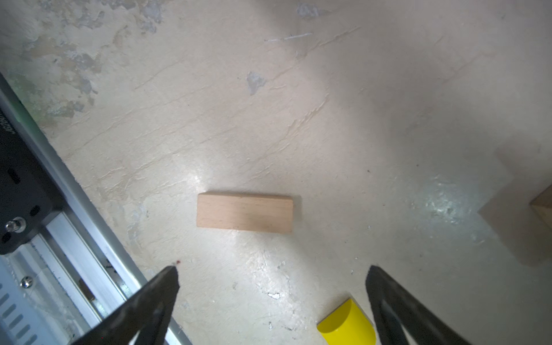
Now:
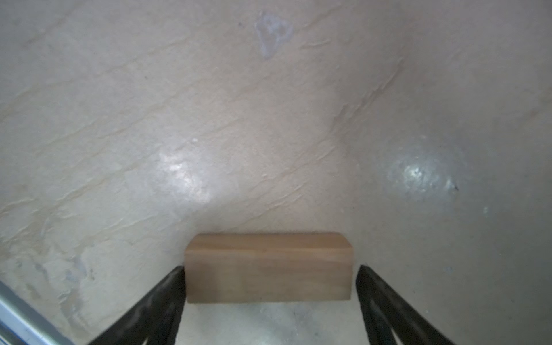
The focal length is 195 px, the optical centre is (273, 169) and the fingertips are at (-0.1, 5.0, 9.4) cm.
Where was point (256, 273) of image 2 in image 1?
[236, 210]
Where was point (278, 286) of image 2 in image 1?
[248, 217]
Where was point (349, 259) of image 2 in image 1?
[291, 207]
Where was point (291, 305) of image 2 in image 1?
[257, 234]
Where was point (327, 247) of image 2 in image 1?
[278, 198]
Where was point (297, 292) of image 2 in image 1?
[260, 224]
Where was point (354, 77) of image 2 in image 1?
[300, 104]
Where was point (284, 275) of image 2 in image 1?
[251, 212]
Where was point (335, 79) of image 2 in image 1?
[289, 105]
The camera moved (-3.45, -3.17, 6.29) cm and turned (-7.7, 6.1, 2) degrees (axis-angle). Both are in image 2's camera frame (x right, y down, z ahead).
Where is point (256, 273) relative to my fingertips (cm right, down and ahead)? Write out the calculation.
In image 1: (236, 210)
Lens distortion: small
Without the rotation = (236, 210) rotated by (7.7, -6.1, -2) degrees = (216, 186)
Shift in y = 186 − 273 = -87 px
Pixels from centre = 186 − 169 = 17 px
Depth = (focal length × move down − pixels from centre × move ahead) / shift = (195 × (-3.17) − 17 × 6.29) / (-87) = (-618.15 − 106.93) / (-87) = -725.08 / (-87) = 8.3 cm
Right of the camera ≈ -0.7 cm
Down from the camera ≈ 4.1 cm
Offset = (right, down, depth) − fingertips = (-0.7, 4.1, 8.3) − (-0.1, 5.0, 9.4) = (-0.6, -0.9, -1.1) cm
If I closed now, would that point be between the fingertips? maybe
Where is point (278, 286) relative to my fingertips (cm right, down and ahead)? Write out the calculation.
In image 1: (248, 217)
Lens distortion: small
Without the rotation = (248, 217) rotated by (7.7, -6.1, -2) degrees = (229, 192)
Shift in y = 192 − 286 = -94 px
Pixels from centre = 192 − 169 = 23 px
Depth = (focal length × move down − pixels from centre × move ahead) / shift = (195 × (-3.17) − 23 × 6.29) / (-94) = (-618.15 − 144.67) / (-94) = -762.82 / (-94) = 8.1 cm
Right of the camera ≈ 0.2 cm
Down from the camera ≈ 4.5 cm
Offset = (right, down, depth) − fingertips = (0.2, 4.5, 8.1) − (-0.1, 5.0, 9.4) = (0.3, -0.5, -1.3) cm
If I closed now, would that point be between the fingertips? maybe
